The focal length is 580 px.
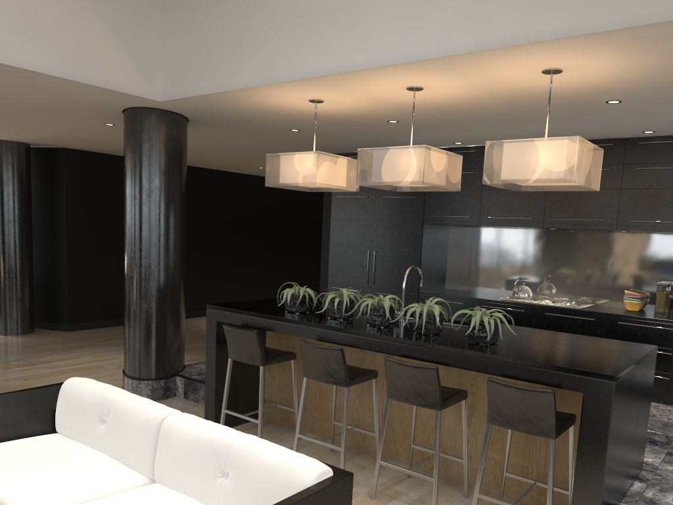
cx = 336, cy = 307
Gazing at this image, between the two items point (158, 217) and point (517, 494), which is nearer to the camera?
point (517, 494)

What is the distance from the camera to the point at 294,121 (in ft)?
18.3

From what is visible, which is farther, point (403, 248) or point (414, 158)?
point (403, 248)

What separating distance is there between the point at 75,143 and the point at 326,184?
5.20 m

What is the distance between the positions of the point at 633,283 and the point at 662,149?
1.49m

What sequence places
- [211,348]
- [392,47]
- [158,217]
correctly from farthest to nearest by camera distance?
1. [158,217]
2. [211,348]
3. [392,47]

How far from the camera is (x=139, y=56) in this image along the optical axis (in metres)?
4.74

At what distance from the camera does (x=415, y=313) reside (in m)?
3.83

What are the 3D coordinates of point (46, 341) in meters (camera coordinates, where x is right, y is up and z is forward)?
(-4.03, -0.47, 8.07)

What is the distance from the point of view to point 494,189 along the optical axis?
641cm

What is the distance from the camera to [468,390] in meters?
4.01

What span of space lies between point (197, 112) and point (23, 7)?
164cm

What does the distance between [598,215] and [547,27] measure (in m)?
3.22

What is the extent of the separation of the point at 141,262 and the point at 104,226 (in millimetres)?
4218

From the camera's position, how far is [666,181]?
539 centimetres

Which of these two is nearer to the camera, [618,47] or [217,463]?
[217,463]

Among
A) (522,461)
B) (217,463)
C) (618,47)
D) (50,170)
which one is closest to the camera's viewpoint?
(217,463)

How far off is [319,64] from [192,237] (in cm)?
706

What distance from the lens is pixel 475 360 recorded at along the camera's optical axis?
334 cm

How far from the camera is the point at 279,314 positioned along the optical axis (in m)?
4.38

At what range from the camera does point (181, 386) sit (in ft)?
18.9

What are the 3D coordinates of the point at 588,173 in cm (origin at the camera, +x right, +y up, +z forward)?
(148, 79, 342)

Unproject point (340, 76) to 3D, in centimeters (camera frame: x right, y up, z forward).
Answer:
(2, 154, 387)
